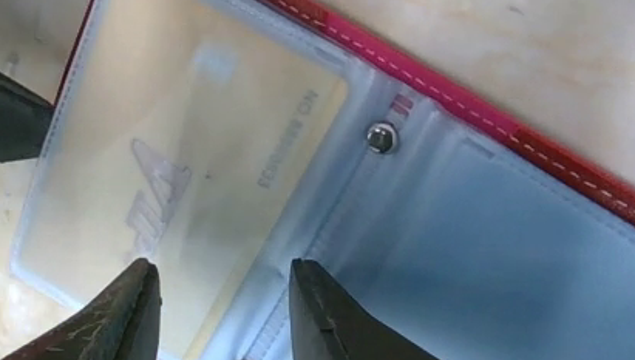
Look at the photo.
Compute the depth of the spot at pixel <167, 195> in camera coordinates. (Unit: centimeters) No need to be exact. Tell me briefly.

16 cm, roughly.

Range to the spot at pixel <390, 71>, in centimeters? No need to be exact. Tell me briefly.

Depth: 14 cm.

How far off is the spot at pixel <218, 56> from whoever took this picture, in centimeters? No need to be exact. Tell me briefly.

Looks like 15 cm.

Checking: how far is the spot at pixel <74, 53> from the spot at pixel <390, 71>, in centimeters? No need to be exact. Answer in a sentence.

That's roughly 8 cm.

